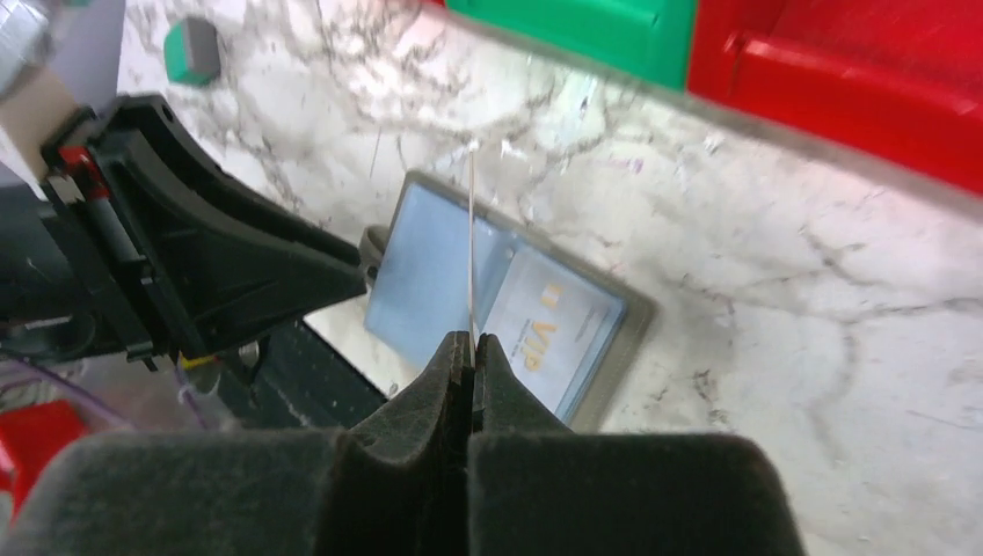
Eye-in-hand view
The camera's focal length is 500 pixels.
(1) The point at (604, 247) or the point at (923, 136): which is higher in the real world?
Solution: point at (923, 136)
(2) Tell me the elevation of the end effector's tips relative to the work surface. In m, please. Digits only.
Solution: 0.105
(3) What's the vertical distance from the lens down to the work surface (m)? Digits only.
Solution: 0.223
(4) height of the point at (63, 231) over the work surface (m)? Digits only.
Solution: 0.161
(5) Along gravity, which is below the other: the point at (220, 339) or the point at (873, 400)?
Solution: point at (873, 400)
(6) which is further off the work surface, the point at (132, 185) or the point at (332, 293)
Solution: point at (132, 185)
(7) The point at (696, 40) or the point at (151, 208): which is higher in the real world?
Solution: point at (151, 208)
